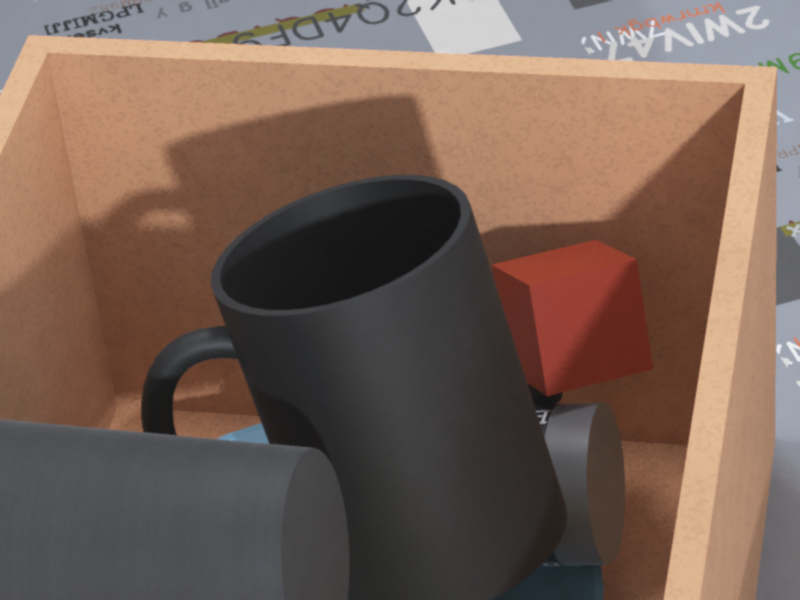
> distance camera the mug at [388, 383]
84.6 centimetres.
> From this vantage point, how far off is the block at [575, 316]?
95.2 centimetres.
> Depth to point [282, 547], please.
79.6 centimetres.
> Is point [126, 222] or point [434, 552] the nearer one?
Point [434, 552].
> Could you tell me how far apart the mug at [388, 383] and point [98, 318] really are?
25.2 centimetres.
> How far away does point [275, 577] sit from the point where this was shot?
79.5 centimetres.
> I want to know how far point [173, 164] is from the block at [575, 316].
16.3 centimetres.
